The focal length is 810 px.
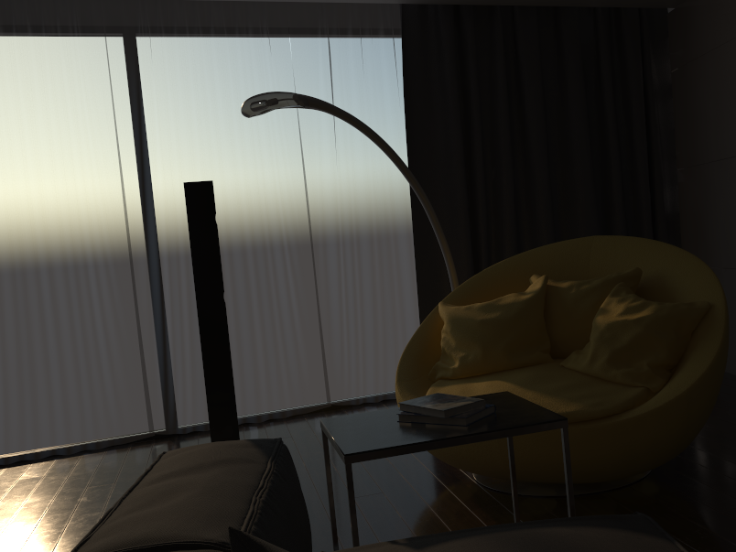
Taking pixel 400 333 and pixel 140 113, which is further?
pixel 400 333

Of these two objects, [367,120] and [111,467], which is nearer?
[111,467]

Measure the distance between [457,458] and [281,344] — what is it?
217cm

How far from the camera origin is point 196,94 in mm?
5078

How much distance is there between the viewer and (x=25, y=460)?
15.9 ft

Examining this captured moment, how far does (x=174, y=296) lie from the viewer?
16.5 feet

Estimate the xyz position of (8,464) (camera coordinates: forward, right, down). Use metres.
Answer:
(4.82, -2.05, 1.08)

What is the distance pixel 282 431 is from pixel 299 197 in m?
1.48

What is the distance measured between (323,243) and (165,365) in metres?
1.24

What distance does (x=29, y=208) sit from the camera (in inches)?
190

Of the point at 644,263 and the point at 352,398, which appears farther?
the point at 352,398

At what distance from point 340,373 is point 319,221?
1.00 metres

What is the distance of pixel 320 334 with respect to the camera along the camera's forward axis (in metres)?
5.28

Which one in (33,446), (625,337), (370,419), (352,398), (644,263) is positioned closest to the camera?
(370,419)

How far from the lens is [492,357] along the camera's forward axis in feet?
11.6

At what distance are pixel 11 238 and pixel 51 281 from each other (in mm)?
330

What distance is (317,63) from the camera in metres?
5.29

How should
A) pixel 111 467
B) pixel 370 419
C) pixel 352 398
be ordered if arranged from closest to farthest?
1. pixel 370 419
2. pixel 111 467
3. pixel 352 398

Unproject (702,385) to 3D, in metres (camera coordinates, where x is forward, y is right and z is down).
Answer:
(2.89, 1.24, 0.41)

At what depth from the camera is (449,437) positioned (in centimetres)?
204

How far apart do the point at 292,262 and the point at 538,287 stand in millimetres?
2026

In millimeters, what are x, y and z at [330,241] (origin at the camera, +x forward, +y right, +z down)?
(5299, -243, -227)

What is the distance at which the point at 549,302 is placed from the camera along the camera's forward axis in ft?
12.0
